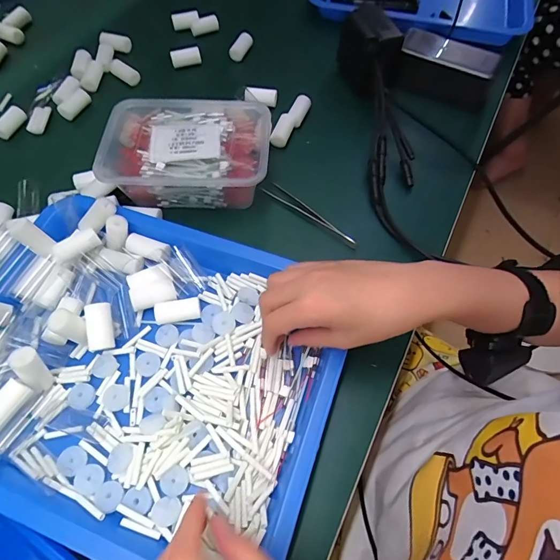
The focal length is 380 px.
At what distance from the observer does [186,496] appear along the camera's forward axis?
29.1cm

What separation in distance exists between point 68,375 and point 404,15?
652 mm

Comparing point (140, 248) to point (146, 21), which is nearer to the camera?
point (140, 248)

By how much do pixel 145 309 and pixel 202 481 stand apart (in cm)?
15.9

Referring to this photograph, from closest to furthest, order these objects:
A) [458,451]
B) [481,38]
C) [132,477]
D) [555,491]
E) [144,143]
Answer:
[555,491], [132,477], [458,451], [144,143], [481,38]

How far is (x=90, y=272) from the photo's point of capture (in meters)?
0.359

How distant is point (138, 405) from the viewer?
321mm

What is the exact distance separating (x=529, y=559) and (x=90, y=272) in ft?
1.297

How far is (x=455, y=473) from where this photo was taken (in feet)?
1.094

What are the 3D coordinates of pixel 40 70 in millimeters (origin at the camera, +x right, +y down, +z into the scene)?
(-341, -298, 541)

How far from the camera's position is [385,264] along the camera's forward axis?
11.37 inches

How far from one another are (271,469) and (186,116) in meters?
0.364

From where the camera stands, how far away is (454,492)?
1.084 feet

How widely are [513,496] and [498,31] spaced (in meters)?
0.604

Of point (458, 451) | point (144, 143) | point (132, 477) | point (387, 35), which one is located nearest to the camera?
point (132, 477)

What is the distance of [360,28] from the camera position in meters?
0.456

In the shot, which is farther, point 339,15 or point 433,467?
point 339,15

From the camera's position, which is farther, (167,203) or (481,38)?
(481,38)

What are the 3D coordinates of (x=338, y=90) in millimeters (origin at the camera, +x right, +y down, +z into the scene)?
(78, -253, 505)

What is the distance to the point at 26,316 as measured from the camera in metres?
0.355

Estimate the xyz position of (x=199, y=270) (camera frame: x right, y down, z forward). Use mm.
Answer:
(-82, -9, 384)

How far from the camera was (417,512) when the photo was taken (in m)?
0.360

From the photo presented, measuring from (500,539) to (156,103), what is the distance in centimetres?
49.8
